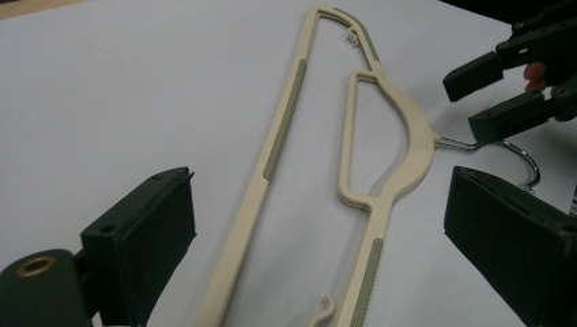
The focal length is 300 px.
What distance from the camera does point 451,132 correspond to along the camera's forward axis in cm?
24.3

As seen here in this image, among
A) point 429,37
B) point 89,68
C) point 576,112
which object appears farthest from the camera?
point 429,37

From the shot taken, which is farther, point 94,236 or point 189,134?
point 189,134

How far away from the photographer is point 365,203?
18.3 cm

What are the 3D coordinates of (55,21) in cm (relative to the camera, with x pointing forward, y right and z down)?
(30.3, -24.1, -14.7)

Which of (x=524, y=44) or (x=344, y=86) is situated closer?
(x=524, y=44)

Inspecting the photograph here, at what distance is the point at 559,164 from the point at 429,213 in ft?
0.44

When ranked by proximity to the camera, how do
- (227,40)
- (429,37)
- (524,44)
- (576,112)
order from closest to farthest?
(576,112) < (524,44) < (227,40) < (429,37)

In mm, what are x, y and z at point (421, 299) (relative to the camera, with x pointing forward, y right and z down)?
(152, 70, 71)

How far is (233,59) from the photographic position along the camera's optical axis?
0.28 meters

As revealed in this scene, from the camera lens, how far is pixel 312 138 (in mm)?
224

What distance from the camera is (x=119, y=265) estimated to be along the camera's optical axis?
6.2cm

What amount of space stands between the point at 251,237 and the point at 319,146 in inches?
3.49

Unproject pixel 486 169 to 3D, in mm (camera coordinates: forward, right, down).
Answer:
(219, 149, 5)

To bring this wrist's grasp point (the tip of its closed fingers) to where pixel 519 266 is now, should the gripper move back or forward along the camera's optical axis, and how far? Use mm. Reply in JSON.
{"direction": "back", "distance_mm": 46}

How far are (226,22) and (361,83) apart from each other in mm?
172

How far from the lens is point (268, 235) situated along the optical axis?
0.17 metres

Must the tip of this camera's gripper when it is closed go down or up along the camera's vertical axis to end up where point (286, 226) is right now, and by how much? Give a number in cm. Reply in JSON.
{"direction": "down", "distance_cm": 3.1}

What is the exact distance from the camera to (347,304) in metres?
0.14

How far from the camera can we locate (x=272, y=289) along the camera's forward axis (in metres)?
0.15

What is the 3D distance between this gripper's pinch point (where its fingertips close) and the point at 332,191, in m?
0.08

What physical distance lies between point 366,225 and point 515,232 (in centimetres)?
10.9

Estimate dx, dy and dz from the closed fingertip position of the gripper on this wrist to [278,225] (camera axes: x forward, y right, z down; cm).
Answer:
(6.0, -1.6, 3.0)

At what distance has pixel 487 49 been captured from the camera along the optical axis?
350mm

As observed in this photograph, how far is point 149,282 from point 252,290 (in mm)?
85

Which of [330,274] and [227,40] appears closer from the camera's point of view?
[330,274]

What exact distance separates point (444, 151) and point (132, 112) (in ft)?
0.80
